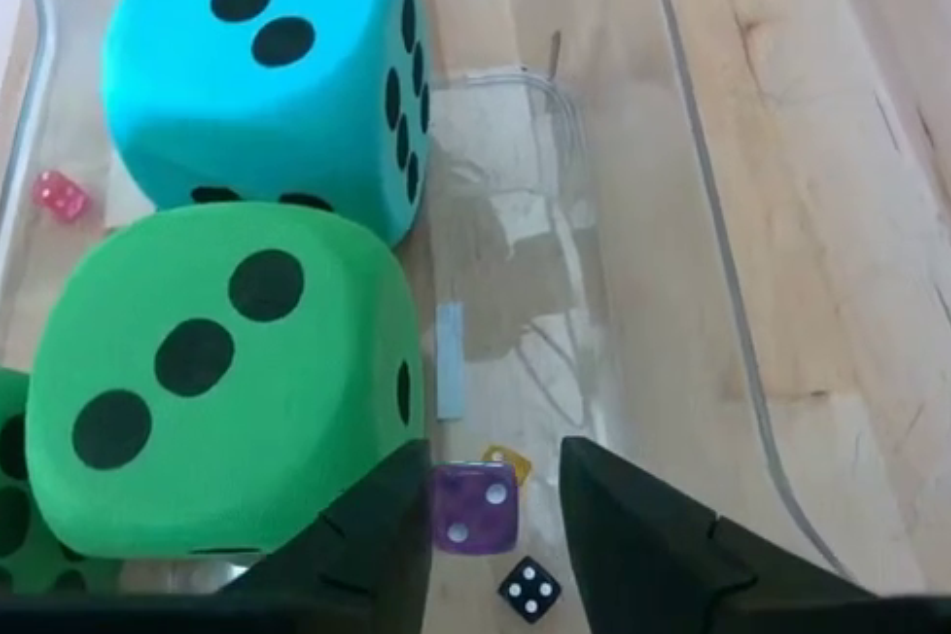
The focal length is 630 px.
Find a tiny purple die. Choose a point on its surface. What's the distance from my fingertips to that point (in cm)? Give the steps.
Where the fingertips would meet: pixel (501, 459), depth ≈ 11.0 cm
Tiny purple die: pixel (473, 498), depth ≈ 9.6 cm
Ahead = object depth − fingertip depth = 9.6 − 11.0 = -1.4 cm
Right of the fingertips ≈ -0.6 cm
Down from the fingertips ≈ 0.4 cm
Straight-line distance = √(ahead² + right² + down²) = √((-1.4)² + (-0.6)² + 0.4²) = 1.6 cm
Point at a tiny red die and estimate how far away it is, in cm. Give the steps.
Location: (59, 195)
Opposite edges: (39, 179), (81, 213)
Size in pixels = √((81 − 39)² + (213 − 179)²) = 54 px
Physical size ≈ 2.0 cm
Distance from the camera = focal length × physical size ÷ size in pixels = 630 × 2.0 ÷ 54 = 23.3 cm
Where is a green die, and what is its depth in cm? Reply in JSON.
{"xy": [224, 403], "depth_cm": 12.7}
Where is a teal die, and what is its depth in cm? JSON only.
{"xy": [267, 84], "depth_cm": 15.6}
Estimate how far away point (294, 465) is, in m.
0.120
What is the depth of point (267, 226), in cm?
14.1
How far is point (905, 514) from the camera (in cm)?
18.3
